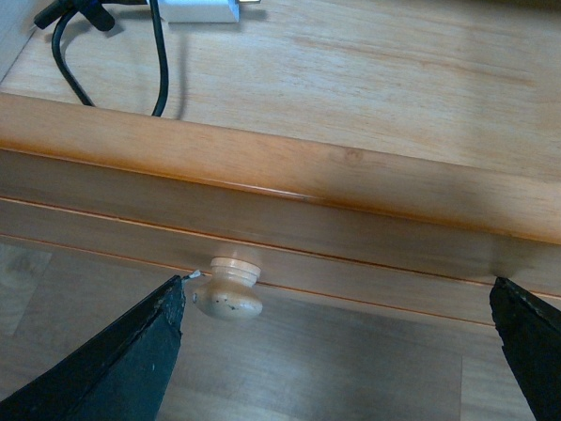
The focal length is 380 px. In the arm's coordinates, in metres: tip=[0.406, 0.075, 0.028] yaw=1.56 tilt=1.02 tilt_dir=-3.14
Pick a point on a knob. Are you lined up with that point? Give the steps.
Knob: at (227, 290)
Spot straight below the gripper: (311, 374)
Gap right in the picture ≈ -0.029 m
Gap up in the picture ≈ 0.000 m
Picture right, in the arm's axes = (cos(yaw), sin(yaw)) = (cos(1.56), sin(1.56)) = (0.011, 1.000)
Picture up, in the arm's axes = (-sin(yaw), cos(yaw)) = (-1.000, 0.011)
Move = gap right * picture right + gap up * picture up = -0.029 * (0.011, 1.000) + 0.000 * (-1.000, 0.011) = (0.000, -0.029) m
New position = tip + move = (0.406, 0.075) + (0.000, -0.029) = (0.406, 0.046) m
Distance to move = sqrt(0.000^2 + (-0.029)^2) = 0.029 m
Lined up (within 0.02 m)? 0.029 >= 0.02, so no
